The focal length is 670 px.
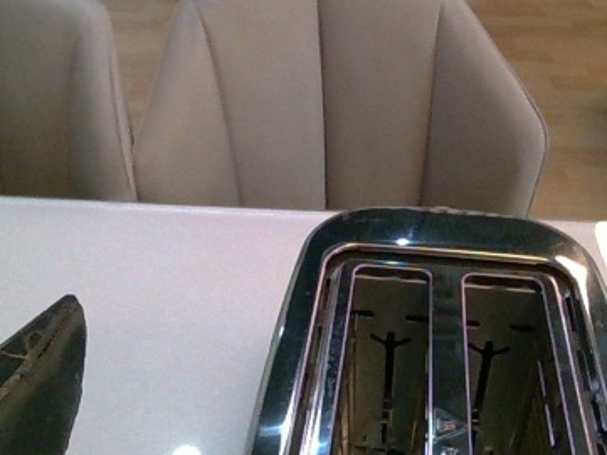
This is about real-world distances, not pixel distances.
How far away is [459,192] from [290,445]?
0.644 metres

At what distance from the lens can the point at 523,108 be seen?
31.23 inches

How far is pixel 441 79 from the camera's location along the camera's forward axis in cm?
83.8

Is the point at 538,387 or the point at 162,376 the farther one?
the point at 162,376

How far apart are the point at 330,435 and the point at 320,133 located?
0.654 meters

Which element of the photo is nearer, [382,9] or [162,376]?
[162,376]

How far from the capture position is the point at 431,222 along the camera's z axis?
35.9 centimetres

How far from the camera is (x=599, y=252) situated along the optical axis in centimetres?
63.8

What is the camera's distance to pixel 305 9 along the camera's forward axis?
32.71 inches

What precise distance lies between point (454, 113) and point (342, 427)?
614 mm

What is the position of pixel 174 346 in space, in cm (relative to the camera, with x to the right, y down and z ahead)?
(-10.7, 9.8, 56.4)

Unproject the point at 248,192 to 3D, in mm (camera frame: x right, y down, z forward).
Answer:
(-73, -48, 887)

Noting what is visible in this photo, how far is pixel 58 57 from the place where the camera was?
2.599 ft

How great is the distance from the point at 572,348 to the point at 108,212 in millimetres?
535

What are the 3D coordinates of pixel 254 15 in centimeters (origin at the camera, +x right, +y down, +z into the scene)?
(-6.1, -26.3, 81.4)

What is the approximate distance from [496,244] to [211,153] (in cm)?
54.2

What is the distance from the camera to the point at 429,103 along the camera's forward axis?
85.5 cm

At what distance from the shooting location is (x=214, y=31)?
80.4 centimetres

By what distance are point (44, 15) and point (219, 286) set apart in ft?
1.390

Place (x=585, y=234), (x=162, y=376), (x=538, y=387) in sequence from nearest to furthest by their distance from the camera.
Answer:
(x=538, y=387), (x=162, y=376), (x=585, y=234)

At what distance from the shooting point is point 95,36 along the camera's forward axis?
2.544 ft

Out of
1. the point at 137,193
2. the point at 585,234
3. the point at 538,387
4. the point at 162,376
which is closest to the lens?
the point at 538,387

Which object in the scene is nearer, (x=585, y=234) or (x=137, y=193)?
(x=585, y=234)
